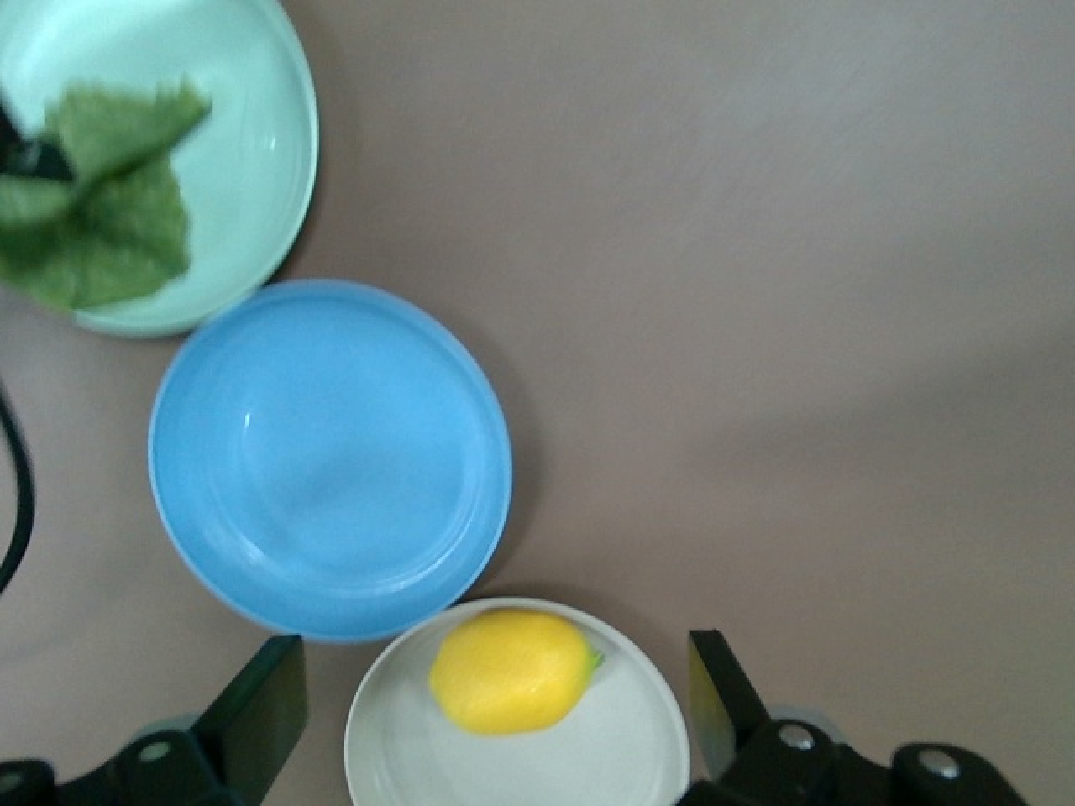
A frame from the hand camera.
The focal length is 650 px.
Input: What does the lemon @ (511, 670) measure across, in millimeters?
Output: 89 mm
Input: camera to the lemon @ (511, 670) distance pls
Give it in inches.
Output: 13 in
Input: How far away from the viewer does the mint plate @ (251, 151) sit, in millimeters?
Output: 354 mm
